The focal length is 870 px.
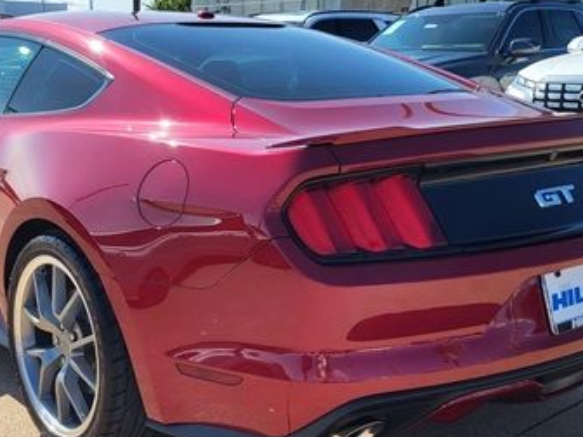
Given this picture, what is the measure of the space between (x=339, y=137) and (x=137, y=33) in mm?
1292

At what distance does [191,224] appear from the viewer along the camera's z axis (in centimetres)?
231

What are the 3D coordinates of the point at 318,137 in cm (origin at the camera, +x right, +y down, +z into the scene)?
(7, -21, 224)

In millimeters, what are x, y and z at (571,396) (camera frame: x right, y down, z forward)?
(1082, 693, 3498)

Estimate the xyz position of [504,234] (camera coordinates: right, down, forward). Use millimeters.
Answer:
(567, 45, 2407)

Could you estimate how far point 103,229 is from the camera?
252 centimetres

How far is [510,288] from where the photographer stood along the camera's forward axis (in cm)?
235

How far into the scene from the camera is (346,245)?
2200 mm

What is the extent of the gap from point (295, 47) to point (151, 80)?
0.83 m

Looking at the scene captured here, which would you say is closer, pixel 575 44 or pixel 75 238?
pixel 75 238

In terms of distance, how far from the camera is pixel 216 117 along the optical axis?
2.56 metres

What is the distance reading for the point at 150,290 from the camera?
7.88 feet

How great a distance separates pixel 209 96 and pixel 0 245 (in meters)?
1.00

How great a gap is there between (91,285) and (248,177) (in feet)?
2.29

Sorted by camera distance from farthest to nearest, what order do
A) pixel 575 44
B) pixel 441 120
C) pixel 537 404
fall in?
pixel 575 44 → pixel 537 404 → pixel 441 120

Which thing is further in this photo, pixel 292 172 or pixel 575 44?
pixel 575 44

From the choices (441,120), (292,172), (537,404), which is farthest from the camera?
(537,404)

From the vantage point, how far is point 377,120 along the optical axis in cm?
255

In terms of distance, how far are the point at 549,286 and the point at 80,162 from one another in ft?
4.72

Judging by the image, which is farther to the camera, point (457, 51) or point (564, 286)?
point (457, 51)

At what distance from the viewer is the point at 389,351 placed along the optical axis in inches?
87.0

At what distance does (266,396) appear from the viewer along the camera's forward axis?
223 centimetres

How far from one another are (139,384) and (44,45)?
4.92 ft
